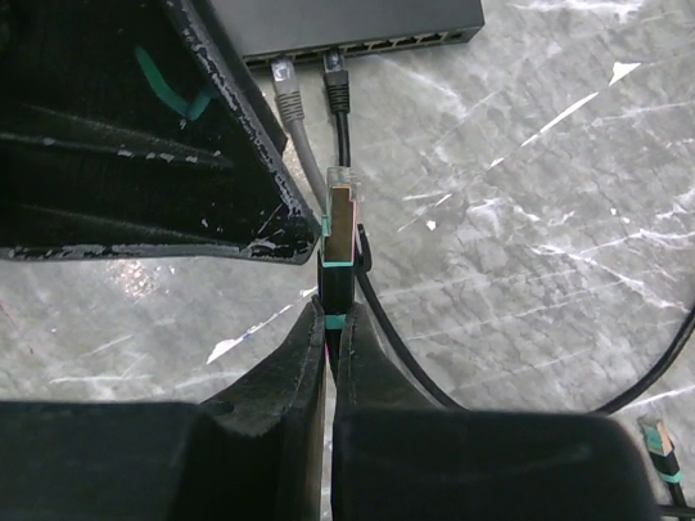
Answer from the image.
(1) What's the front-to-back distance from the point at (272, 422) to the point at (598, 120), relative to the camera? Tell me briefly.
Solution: Roughly 10.0 inches farther from the camera.
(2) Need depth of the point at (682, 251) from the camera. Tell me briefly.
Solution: About 12.8 inches.
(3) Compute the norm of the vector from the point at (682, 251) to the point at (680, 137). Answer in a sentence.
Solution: That's roughly 3.0 inches.
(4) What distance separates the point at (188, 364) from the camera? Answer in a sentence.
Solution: The camera is 11.1 inches from the point at (188, 364).
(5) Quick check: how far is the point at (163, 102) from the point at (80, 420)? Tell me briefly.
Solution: 3.2 inches
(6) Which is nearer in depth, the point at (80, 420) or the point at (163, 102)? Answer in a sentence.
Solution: The point at (80, 420) is in front.
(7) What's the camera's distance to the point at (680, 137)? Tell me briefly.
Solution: Roughly 12.8 inches.
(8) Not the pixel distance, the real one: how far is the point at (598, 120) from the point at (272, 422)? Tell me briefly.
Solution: Around 12.7 inches, point to point.
